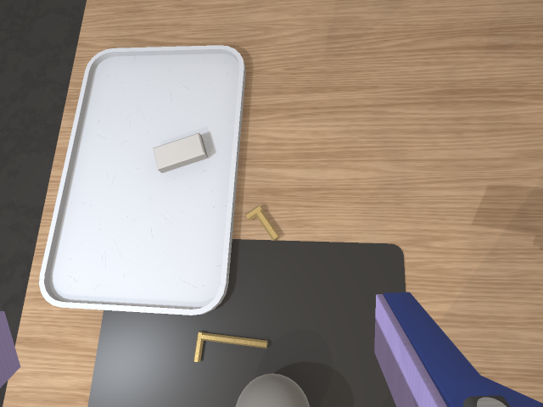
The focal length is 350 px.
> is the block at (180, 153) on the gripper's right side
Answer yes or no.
No.
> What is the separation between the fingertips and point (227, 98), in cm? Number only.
30.6
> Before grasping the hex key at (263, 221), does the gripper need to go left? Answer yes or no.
No.
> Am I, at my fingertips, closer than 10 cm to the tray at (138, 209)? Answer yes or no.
No.
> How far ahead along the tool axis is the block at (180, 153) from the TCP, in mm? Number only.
255
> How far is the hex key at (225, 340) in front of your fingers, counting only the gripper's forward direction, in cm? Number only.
17.1
